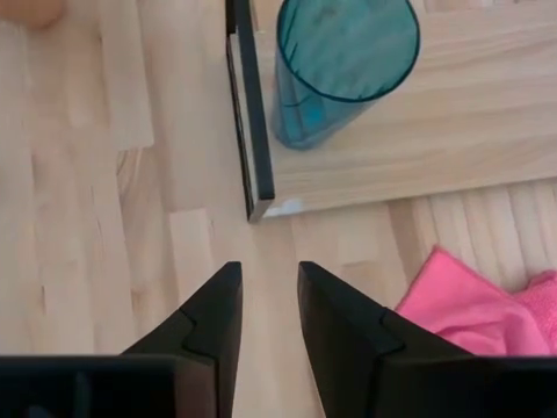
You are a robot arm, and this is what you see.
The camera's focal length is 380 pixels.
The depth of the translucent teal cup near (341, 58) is 32.5 cm.
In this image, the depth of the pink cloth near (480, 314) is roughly 42.1 cm.
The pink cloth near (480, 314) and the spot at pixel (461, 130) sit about 19.6 cm from each other.
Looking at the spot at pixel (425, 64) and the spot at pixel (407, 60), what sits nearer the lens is the spot at pixel (407, 60).
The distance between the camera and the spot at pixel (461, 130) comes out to 41.8 cm.
